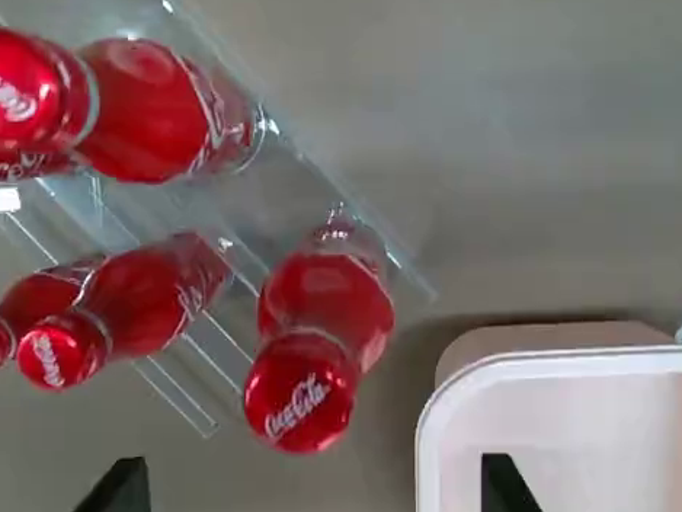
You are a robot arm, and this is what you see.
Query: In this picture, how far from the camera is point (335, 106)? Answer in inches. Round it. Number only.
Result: 18
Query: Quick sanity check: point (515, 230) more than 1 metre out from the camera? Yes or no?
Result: No
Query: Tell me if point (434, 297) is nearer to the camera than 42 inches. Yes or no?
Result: Yes
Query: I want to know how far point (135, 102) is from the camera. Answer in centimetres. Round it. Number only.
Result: 17
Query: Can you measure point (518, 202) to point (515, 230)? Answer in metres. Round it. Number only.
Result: 0.02
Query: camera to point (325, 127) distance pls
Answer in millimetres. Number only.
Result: 452
